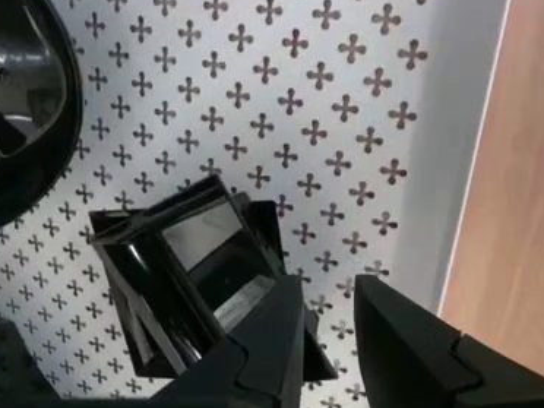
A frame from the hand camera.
How far back from the lens is the white perforated tray seen at (310,91) (cm)? Number only. -> 13.6
Estimate the distance that separates the point at (521,79) and the white perforated tray seen at (310,91). (Unit: cm) Number only. -> 5.5
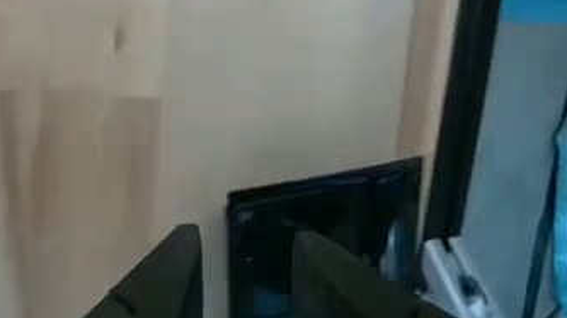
How far back from the lens is the point at (341,102) (cm)? Number only. -> 15.5
Estimate the distance that separates the point at (51,176) and the square plate seen at (264,272). (Unit: cm) Number only. -> 6.0
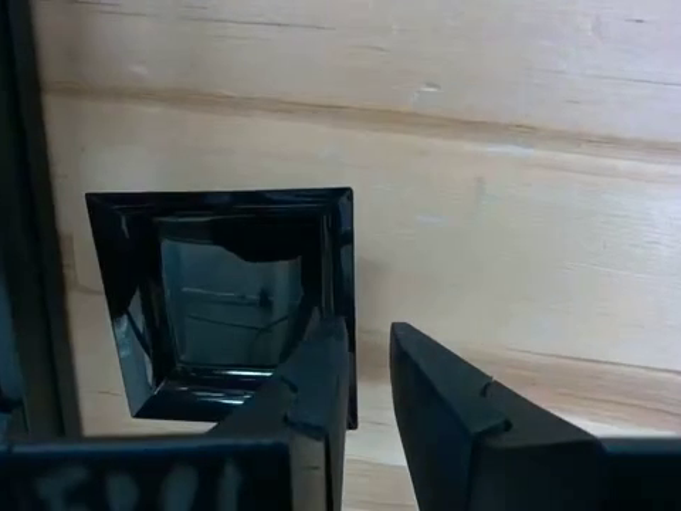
How far back from the lens is the square plate seen at (224,290) (cm)? Number only. -> 11.8
Estimate the distance that separates the square plate seen at (224,290) and the point at (47,111). (Unit: cm) Number only. -> 6.6
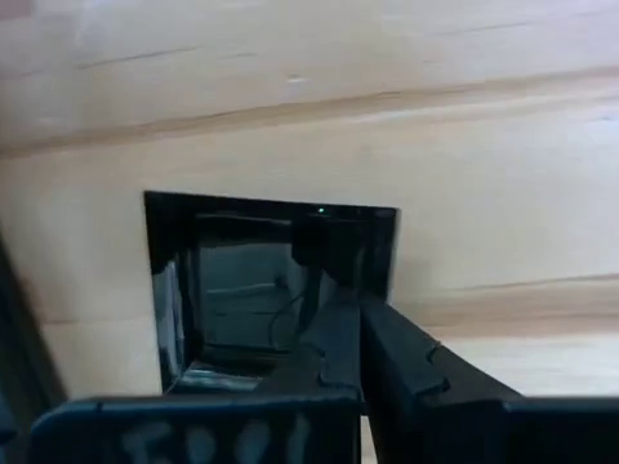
How far back from the lens is the glossy black square mini plate seen at (237,277) (cm)? Number only. -> 12.4
Estimate the distance that separates the point at (265,34) and the glossy black square mini plate seen at (237,277). (Unit: cm) Number only. -> 6.7
